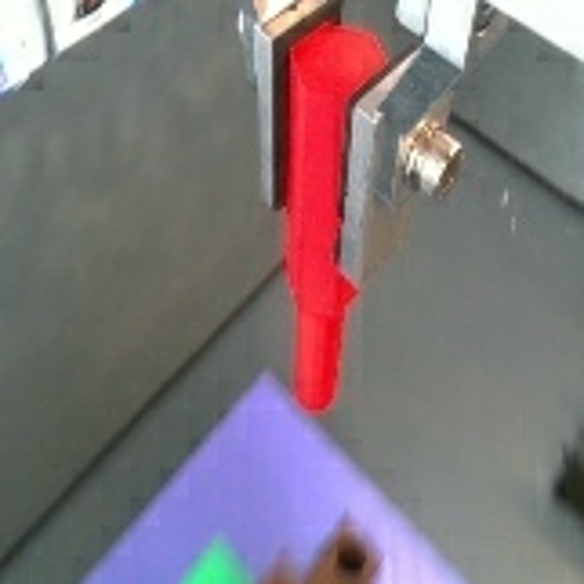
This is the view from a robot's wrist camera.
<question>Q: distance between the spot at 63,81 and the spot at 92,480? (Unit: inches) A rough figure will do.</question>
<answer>9</answer>
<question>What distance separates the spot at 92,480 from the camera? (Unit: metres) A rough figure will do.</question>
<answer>0.44</answer>
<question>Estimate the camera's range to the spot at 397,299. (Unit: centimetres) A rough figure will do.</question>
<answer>53</answer>
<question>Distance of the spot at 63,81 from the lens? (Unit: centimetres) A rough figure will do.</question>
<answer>43</answer>
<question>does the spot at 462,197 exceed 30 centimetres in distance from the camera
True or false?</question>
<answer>True</answer>
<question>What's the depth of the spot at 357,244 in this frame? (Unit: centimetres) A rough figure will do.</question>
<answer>13</answer>
